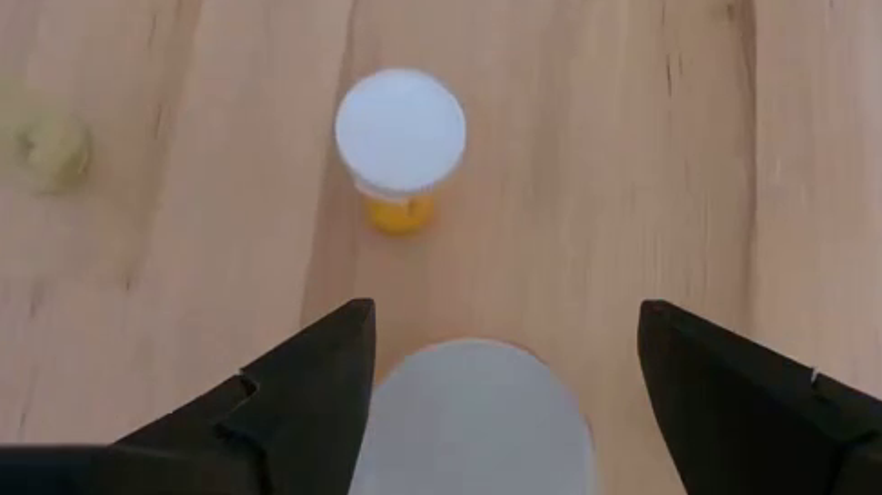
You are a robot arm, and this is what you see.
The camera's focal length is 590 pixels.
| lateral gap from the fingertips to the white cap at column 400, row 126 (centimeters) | left: 2.3 |
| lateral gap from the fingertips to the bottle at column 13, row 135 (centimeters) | left: 12.5 |
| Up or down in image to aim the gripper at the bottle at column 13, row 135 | up |
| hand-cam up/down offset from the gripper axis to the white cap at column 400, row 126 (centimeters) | up: 3.2 |
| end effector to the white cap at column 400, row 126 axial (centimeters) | 2.3 |
